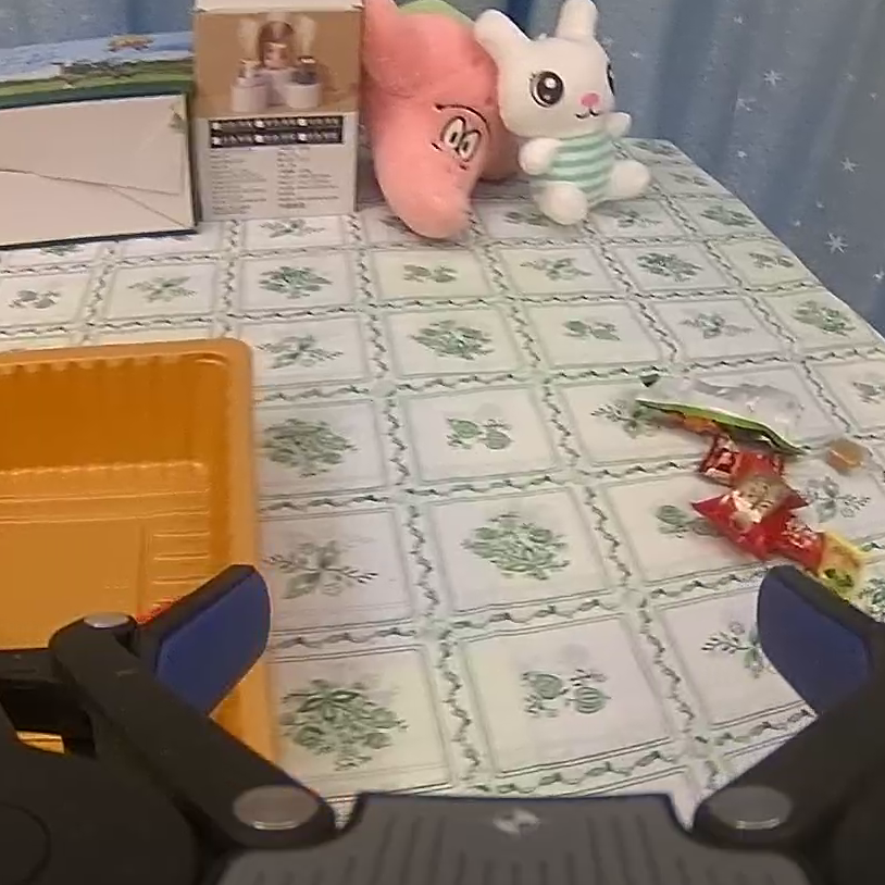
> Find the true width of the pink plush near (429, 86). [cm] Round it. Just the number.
12
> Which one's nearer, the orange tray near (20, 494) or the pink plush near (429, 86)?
orange tray
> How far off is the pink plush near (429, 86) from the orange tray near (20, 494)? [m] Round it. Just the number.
0.45
